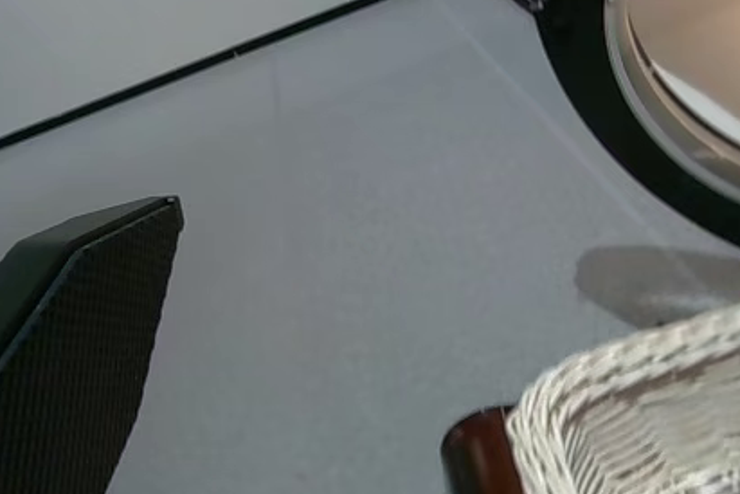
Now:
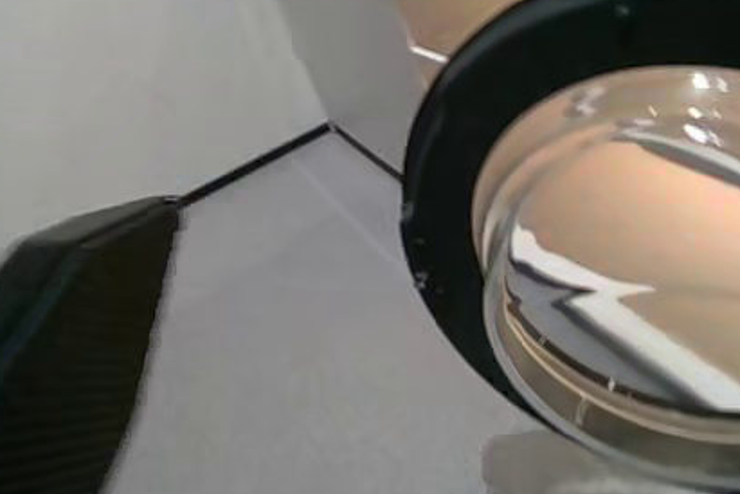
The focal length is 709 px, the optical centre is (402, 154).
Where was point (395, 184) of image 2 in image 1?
[528, 20]
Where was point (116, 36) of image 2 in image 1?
out of view
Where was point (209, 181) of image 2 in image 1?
[343, 5]
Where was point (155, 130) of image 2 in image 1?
out of view
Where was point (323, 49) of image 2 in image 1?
out of view
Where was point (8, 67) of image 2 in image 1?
out of view
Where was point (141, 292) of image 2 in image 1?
on the gripper
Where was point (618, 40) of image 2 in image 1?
out of view
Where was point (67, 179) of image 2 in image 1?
out of view
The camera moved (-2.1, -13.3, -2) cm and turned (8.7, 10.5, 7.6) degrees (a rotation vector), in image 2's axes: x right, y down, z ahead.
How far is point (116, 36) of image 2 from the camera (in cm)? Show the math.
In image 1: out of view, so can't triangulate
Estimated depth ≈ 160.7 cm
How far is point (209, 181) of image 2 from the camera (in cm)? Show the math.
In image 1: (343, 5)
Lens distortion: small
With the camera's turn undone = (343, 5) rotated by (-8.7, -10.5, -7.6) degrees = (199, 129)
Disparity in y = 129 - 181 = -52 px
Pixels from centre = 129 - 154 = -25 px
Depth = (focal length * move down - pixels from centre * move ahead) / disparity = (709 * (-13.3) - (-25) * (-2)) / (-52) = (-9429.7 - 50) / (-52) = -9479.7 / (-52) = 182.3 cm
